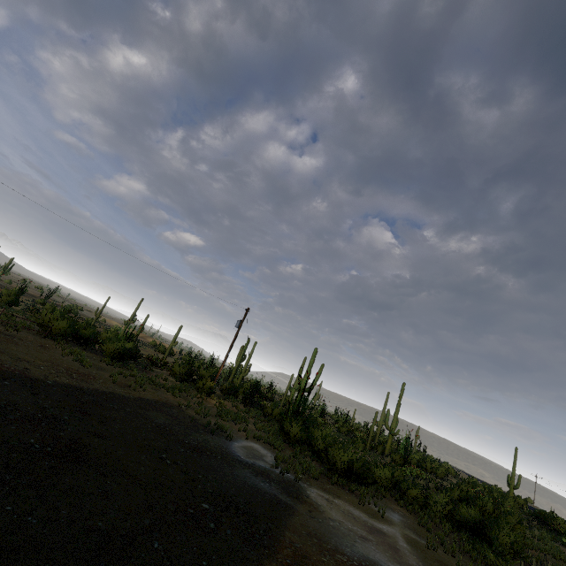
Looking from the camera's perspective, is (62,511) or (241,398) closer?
(62,511)

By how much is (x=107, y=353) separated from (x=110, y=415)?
11301mm

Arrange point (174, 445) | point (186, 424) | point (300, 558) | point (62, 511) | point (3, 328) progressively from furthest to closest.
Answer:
point (3, 328) > point (186, 424) > point (174, 445) > point (300, 558) > point (62, 511)

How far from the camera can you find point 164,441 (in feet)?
30.8

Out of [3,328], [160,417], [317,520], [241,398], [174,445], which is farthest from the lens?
[241,398]

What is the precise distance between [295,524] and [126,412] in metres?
7.06

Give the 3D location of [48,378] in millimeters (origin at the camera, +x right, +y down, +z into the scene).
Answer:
(-8731, 3568, 10523)

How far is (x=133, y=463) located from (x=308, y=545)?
4.72 metres

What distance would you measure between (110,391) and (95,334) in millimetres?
10432

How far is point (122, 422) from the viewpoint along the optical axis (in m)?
9.44

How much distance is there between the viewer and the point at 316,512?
30.6ft

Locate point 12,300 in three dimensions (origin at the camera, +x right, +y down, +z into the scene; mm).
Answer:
(-30789, 1965, 32250)

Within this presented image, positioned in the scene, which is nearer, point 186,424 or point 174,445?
point 174,445

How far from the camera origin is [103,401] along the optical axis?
1061 cm

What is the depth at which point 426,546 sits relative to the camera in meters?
10.9

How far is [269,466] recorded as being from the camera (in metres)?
12.2

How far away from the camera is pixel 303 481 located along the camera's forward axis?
40.1 ft

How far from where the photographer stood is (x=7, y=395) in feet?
24.6

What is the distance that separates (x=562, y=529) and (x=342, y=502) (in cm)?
3529

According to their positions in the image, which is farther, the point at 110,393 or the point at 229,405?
the point at 229,405

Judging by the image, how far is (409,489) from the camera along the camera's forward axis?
17188 mm

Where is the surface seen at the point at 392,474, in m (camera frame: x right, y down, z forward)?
(6.99, 12.25, 18.11)

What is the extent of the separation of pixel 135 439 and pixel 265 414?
17.6 m
